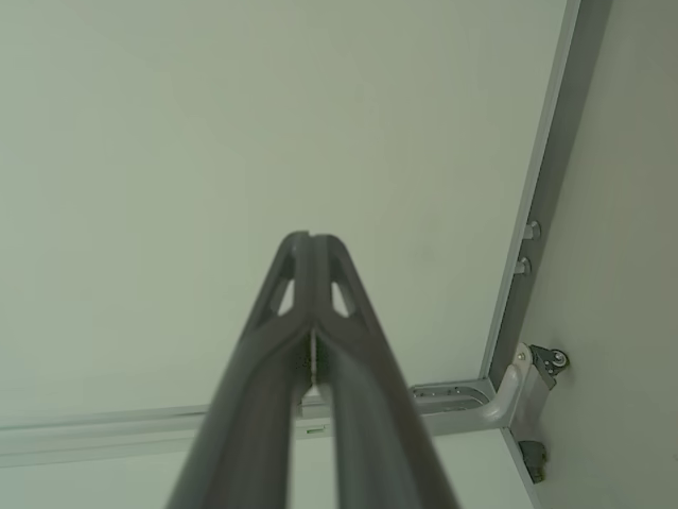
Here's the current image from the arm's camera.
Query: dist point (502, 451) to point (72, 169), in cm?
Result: About 91.8 cm.
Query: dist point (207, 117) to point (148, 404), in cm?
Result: About 66.8 cm.
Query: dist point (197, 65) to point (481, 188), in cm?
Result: About 50.1 cm.
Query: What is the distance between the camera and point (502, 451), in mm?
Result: About 1048 mm.
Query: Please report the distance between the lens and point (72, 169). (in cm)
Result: About 76.4 cm.
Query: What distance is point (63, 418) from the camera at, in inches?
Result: About 43.4 in.
